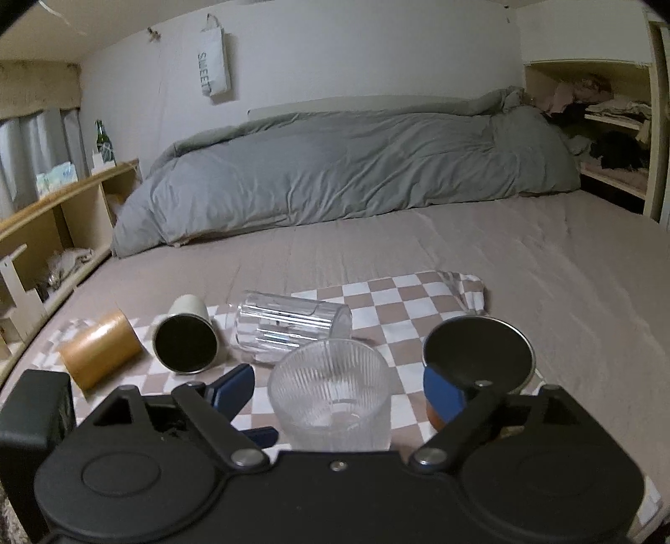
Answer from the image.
[request] the spot at (x=245, y=347) further than 0.7 m from cam
(yes/no)
[reply] No
[request] Guess how far the spot at (x=132, y=251) is from the lens. (in m) Reply in plain English.
[reply] Estimated at 0.901 m.
[request] Say how much deeper the spot at (x=372, y=39) sits than the spot at (x=369, y=301). (in m) Reply in plain English.
[reply] By about 0.593 m.
[request] What's the camera depth reading for the spot at (x=316, y=35), in m? Reply in plain English.
[reply] The camera is 0.999 m from the spot at (x=316, y=35).
[request] If you measured from the camera, how much farther would the spot at (x=593, y=169) be than the spot at (x=493, y=248), in m? Reply in plain English.
[reply] 0.271 m farther.
[request] In three-dimensional space, how far apart are the spot at (x=593, y=169) and the spot at (x=372, y=39), in m? Reply in plain English.
[reply] Roughly 1.135 m.
